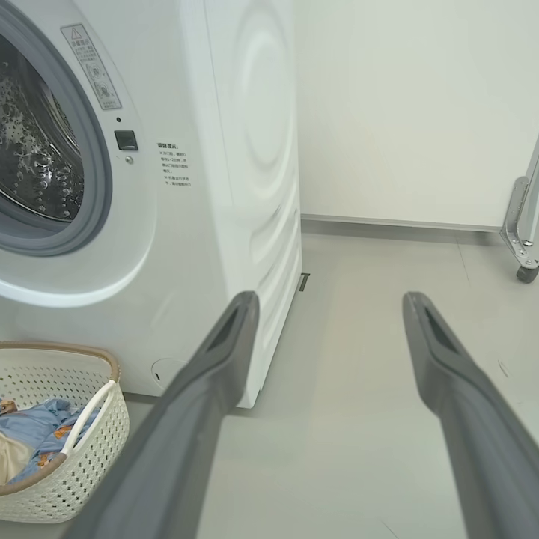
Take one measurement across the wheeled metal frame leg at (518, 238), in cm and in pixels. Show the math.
True span ~ 26.0 cm
Edges: (513, 190), (523, 281)
Apparent span = sqrt((523 - 513)**2 + (281 - 190)**2) = 92 px
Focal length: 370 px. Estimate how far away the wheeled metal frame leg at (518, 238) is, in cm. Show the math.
Distance from the camera = focal length * true span / apparent span = 370 * 26.0 / 92 = 104.6 cm
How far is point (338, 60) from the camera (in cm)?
87.2
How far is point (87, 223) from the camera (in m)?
0.477
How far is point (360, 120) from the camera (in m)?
0.949
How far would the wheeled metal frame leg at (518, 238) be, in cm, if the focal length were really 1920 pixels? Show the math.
Distance from the camera = focal length * true span / apparent span = 1920 * 26.0 / 92 = 542.6 cm
